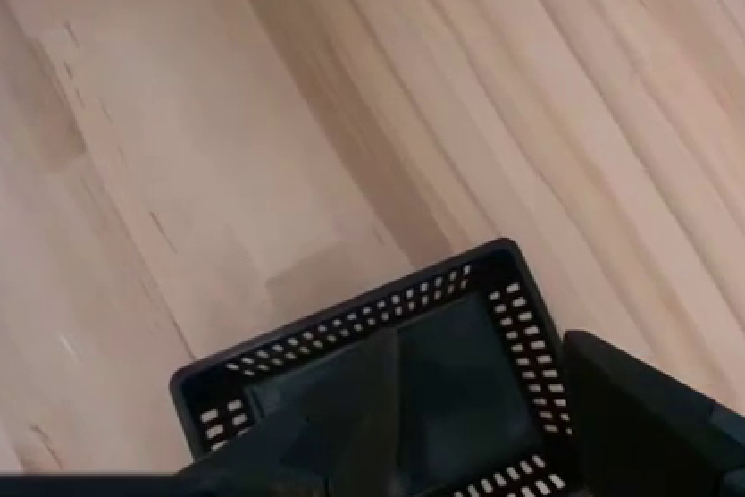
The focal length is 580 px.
[request] What advance is still needed to bring the fingertips level with the black basket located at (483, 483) (centimetres)?
[reply] Approx. 12.7 centimeters.
[request] Quick one: in the hand's frame, is the black basket up or down from the tool line, and how far (centimetres)?
[reply] Shift 14.8 centimeters down to line up.
